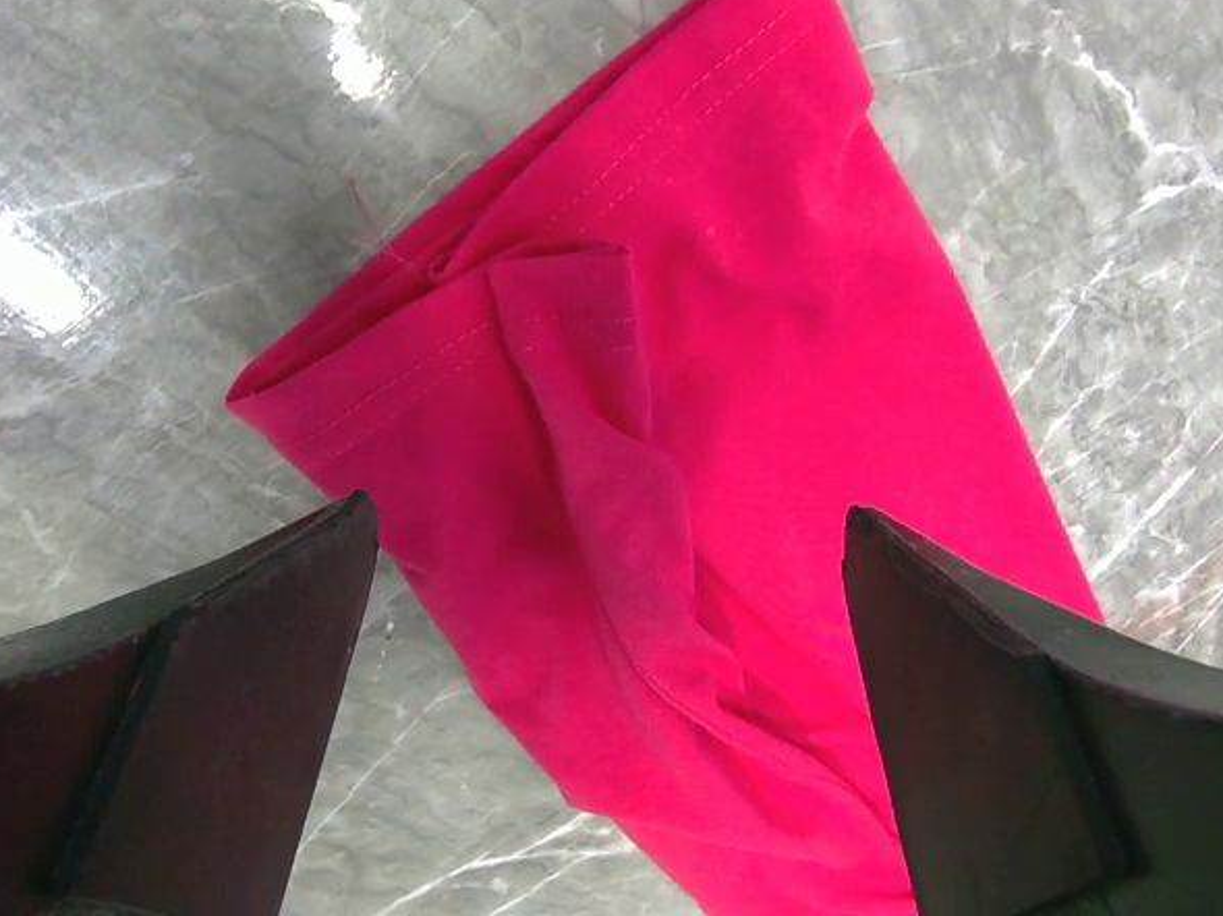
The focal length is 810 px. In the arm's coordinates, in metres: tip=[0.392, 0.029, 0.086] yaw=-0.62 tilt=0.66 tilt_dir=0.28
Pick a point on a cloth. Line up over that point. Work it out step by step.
Cloth: at (616, 386)
Going straight down, the gripper lands at: (504, 405)
Offset right in the picture ≈ 0.027 m
Offset up in the picture ≈ 0.004 m
Picture right, in the arm's axes = (cos(yaw), sin(yaw)) = (cos(-0.62), sin(-0.62)) = (0.814, -0.581)
Picture up, in the arm's axes = (-sin(yaw), cos(yaw)) = (0.581, 0.814)
Move = offset right × picture right + offset up × picture up = 0.027 × (0.814, -0.581) + 0.004 × (0.581, 0.814) = (0.024, -0.012) m
Target = tip + move = (0.392, 0.029) + (0.024, -0.012) = (0.416, 0.017) m
Distance to move = √(0.024² + (-0.012)²) = 0.027 m
Lined up before the move (within 0.02 m)? 0.027 ≥ 0.02, so no
